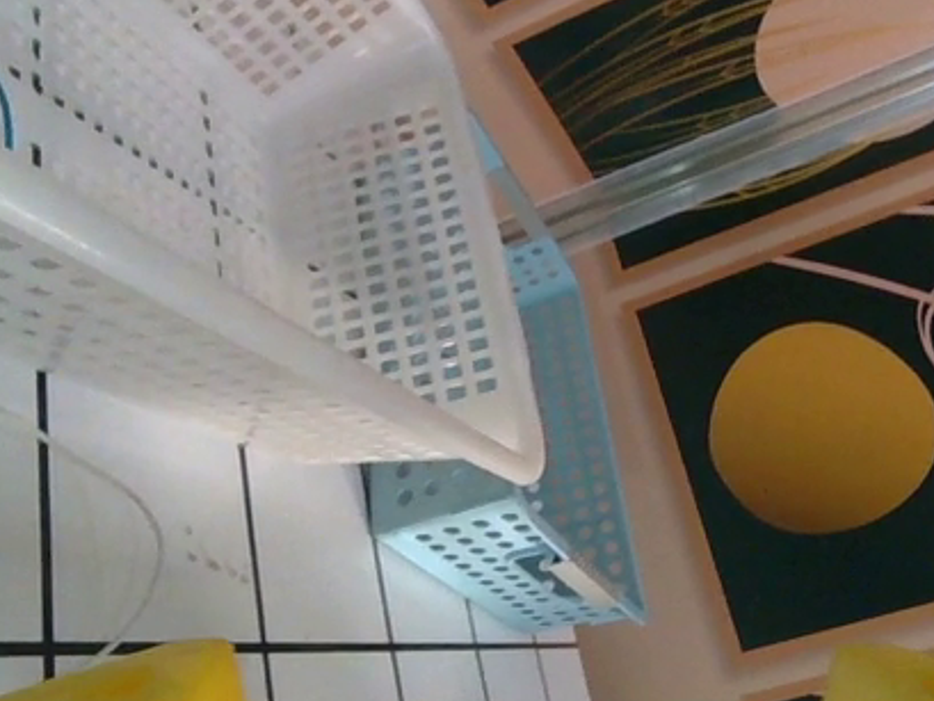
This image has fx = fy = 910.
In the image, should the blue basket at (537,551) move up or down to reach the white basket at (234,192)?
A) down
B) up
B)
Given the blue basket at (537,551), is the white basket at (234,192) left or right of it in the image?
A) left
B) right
A)
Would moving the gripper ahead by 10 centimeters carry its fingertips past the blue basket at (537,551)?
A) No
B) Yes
A)
